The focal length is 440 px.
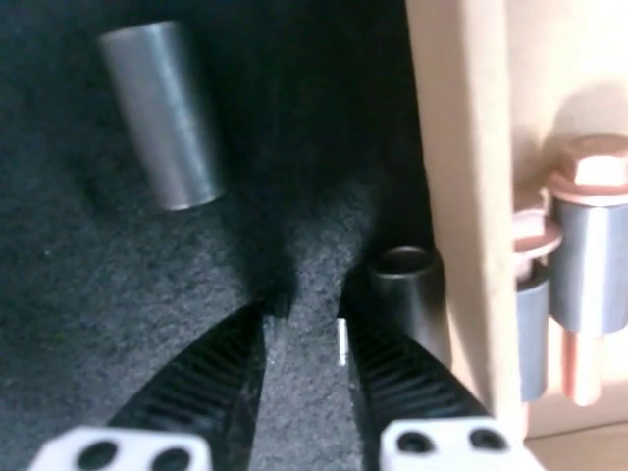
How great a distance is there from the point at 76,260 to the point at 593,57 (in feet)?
0.51

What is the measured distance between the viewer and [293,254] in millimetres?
137

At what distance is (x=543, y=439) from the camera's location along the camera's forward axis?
6.46 inches

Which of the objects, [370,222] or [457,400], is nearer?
[457,400]

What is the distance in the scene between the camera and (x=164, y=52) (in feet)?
0.33

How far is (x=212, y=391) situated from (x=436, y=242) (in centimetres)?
7.7

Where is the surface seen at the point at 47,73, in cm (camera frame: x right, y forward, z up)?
(-6.5, 11.1, 3.9)

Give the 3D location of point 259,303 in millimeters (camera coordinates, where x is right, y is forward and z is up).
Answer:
(-15, 136, -23)

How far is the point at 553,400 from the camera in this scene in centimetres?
16.0

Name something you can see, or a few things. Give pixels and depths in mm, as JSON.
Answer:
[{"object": "dark sleeve", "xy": [407, 289], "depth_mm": 114}]

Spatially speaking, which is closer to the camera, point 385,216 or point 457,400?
point 457,400

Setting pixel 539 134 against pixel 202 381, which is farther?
pixel 539 134

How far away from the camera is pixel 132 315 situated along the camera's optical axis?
141 millimetres

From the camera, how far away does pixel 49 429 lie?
157 millimetres

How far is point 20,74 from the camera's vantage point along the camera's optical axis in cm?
11.1

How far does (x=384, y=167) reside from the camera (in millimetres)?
127

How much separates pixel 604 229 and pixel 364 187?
0.06m

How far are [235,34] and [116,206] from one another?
57mm
